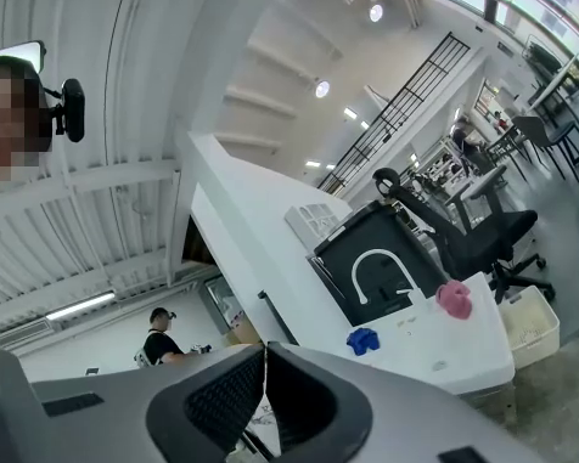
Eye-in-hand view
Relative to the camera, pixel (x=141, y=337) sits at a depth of 98 in.
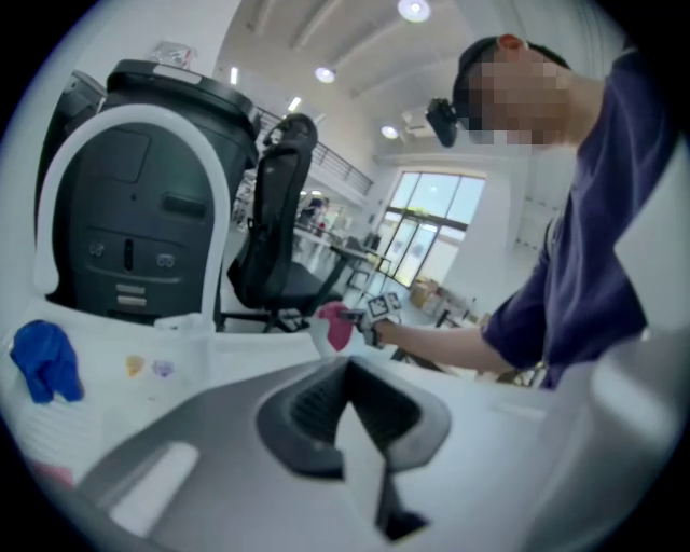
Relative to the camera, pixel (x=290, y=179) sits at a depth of 18 in.
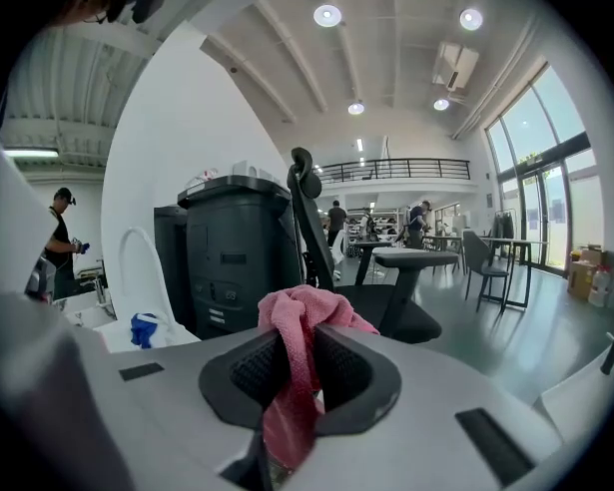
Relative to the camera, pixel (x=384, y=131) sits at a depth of 161 in.
